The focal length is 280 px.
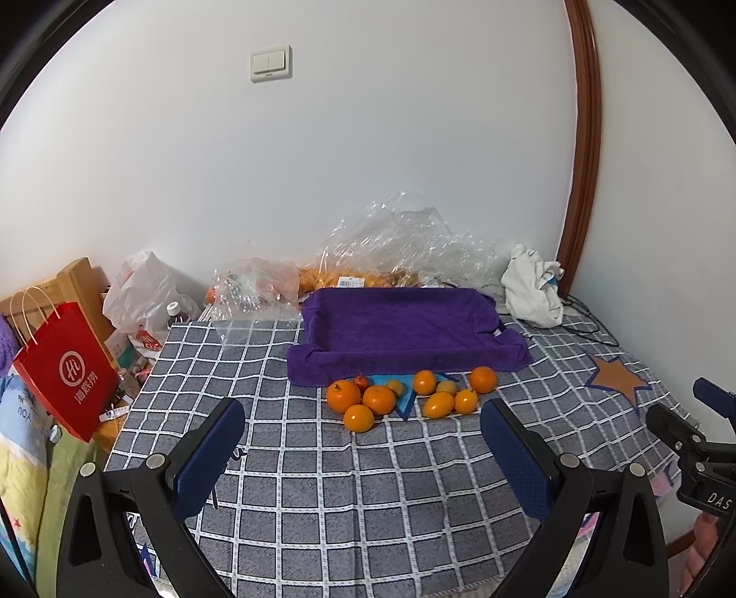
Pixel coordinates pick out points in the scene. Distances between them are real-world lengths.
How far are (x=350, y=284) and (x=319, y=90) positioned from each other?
44.1cm

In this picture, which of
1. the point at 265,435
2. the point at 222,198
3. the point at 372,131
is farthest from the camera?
the point at 222,198

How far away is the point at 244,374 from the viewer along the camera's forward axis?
392 millimetres

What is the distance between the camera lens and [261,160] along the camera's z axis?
522 millimetres

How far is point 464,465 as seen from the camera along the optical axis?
0.897 feet

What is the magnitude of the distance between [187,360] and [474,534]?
1.545 feet

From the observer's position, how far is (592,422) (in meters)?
0.28

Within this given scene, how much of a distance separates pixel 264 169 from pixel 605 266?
0.89m

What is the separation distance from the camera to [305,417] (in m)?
0.33

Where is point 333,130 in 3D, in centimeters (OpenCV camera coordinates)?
(-6.6, -40.3, 50.4)

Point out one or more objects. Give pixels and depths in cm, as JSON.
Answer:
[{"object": "oranges", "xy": [424, 382], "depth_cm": 36.3}, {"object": "purple towel-lined tray", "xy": [400, 324], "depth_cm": 51.3}]

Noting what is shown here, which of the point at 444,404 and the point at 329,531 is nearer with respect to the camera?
the point at 329,531

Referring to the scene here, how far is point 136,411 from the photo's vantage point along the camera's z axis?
30.1cm

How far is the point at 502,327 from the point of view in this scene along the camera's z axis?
0.47 m

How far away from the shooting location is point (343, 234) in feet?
2.04

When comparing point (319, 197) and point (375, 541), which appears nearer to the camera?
point (375, 541)

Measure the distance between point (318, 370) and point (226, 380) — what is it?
144mm

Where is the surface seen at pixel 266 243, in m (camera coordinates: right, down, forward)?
(-0.236, -0.183, 0.633)
